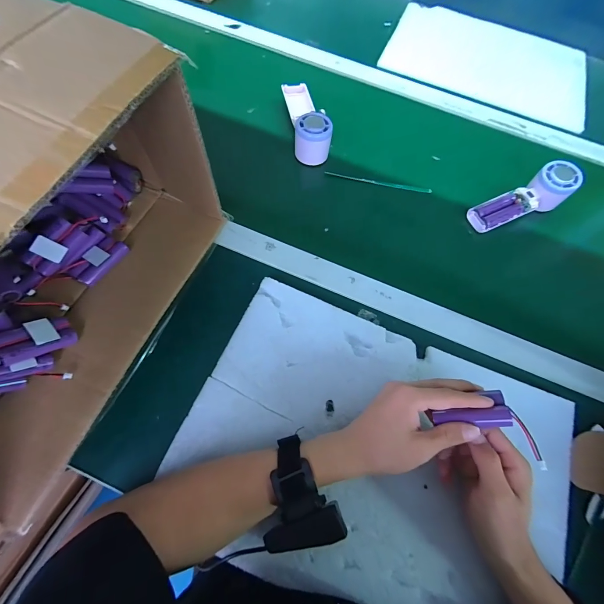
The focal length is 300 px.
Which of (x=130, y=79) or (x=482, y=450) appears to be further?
(x=482, y=450)

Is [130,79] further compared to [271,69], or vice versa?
[271,69]

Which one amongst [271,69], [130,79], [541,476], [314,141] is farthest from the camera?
[271,69]

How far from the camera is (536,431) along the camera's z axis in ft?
1.156

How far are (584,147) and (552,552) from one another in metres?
0.632

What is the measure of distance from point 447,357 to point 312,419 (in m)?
0.182

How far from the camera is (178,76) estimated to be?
0.249 metres

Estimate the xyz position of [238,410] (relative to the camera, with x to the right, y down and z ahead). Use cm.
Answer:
(-6.9, 12.0, 33.6)

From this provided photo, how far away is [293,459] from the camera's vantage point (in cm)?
27.3

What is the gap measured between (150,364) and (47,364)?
0.333ft

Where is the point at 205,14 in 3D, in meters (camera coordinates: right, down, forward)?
(-0.198, -0.592, 0.628)

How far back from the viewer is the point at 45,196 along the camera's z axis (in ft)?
0.620

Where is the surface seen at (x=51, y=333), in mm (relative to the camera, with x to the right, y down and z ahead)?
(-267, 34, 327)

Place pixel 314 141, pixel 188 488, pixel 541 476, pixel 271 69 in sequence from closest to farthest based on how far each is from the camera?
pixel 188 488, pixel 541 476, pixel 314 141, pixel 271 69

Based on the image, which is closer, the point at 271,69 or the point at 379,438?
the point at 379,438

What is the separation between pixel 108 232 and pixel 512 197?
58.1cm

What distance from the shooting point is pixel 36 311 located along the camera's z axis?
356 mm

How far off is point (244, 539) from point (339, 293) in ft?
0.953

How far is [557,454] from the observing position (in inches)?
13.36

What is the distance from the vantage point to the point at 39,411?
0.324 m

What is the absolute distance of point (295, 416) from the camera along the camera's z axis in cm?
33.8

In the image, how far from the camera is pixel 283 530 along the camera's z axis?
0.273 m

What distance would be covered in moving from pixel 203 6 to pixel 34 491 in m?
0.880
